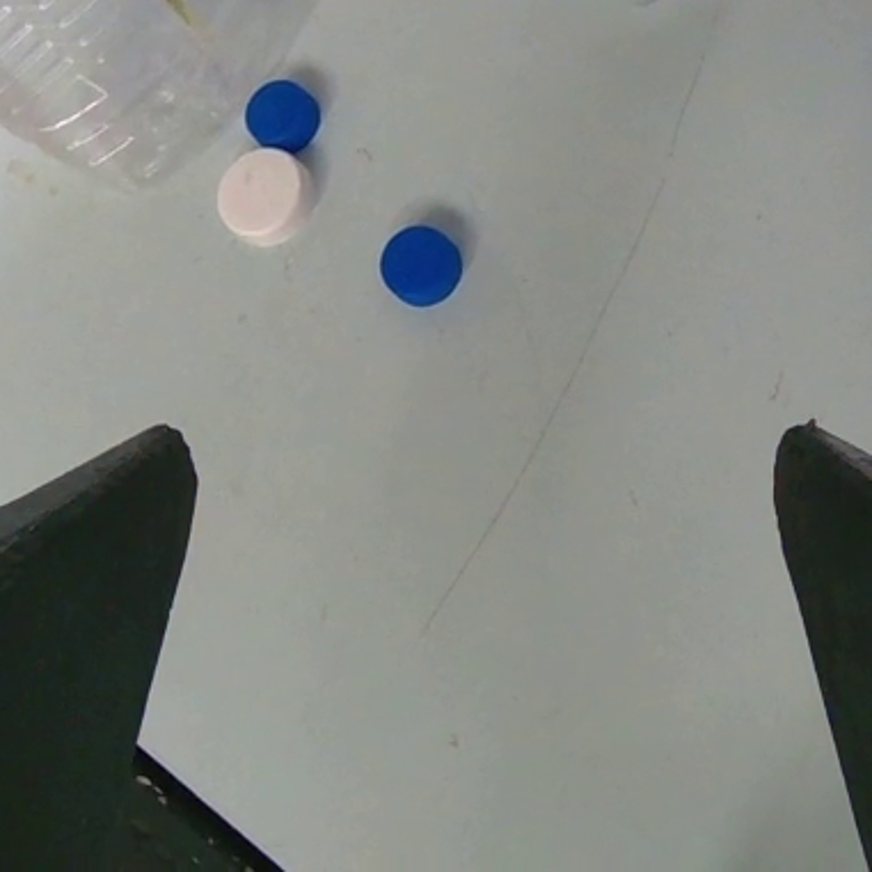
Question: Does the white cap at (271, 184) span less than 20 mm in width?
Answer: No

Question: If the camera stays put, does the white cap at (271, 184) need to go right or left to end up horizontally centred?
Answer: Right

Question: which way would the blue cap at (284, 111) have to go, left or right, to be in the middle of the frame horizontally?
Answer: Right

